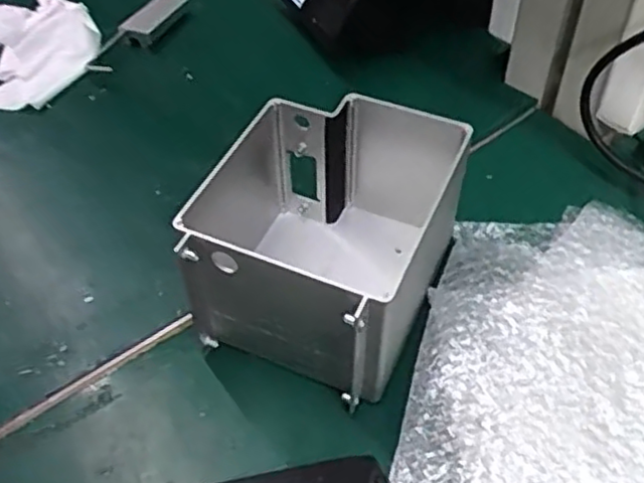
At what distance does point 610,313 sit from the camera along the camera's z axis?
1.402ft

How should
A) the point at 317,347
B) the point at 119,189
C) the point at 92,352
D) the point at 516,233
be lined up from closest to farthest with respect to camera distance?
1. the point at 317,347
2. the point at 92,352
3. the point at 516,233
4. the point at 119,189

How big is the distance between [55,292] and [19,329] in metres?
0.037

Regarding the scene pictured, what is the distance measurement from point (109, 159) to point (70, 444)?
0.272 m

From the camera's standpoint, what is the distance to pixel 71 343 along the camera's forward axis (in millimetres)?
446

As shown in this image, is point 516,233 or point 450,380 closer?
point 450,380

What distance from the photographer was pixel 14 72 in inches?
24.52

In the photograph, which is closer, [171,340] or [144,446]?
[144,446]

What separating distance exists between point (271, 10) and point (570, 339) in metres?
0.419

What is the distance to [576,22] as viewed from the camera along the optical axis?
0.528m

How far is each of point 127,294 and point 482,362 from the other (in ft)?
0.797

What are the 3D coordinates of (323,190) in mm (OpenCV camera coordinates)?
(1, -36, 493)

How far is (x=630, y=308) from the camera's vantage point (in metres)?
0.428

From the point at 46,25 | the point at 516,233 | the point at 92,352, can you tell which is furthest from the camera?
the point at 46,25

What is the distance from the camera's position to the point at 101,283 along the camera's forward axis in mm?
488

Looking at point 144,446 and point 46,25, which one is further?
point 46,25

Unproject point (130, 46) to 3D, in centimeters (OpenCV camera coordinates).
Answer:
(-18.3, -18.6, 65.8)

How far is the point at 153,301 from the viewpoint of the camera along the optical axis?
470 mm

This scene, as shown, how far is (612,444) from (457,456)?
0.275 ft

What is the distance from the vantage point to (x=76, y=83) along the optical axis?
61.8 centimetres

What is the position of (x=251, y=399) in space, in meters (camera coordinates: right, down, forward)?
(-0.044, 0.098, 0.427)

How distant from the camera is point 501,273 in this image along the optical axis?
455mm

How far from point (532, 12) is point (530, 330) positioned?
0.934ft
